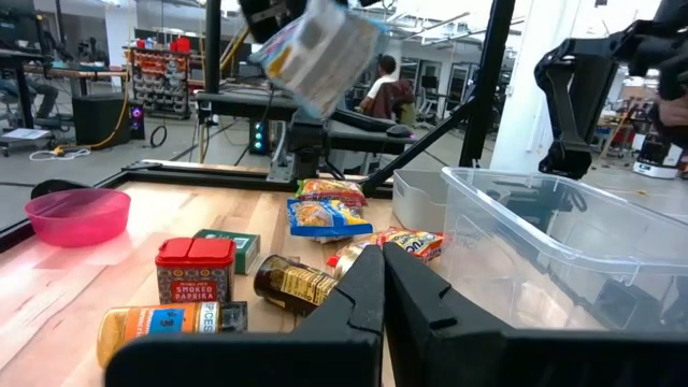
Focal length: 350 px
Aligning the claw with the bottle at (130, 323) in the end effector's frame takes 18 cm to the left and 13 cm down.
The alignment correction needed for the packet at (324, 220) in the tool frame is 5 cm to the left and 16 cm down.
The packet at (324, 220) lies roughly 41 cm from the fingertips.
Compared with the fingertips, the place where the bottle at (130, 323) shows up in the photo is lower.
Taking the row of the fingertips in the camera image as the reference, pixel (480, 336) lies below it.
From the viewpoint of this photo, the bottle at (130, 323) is 28 cm away.
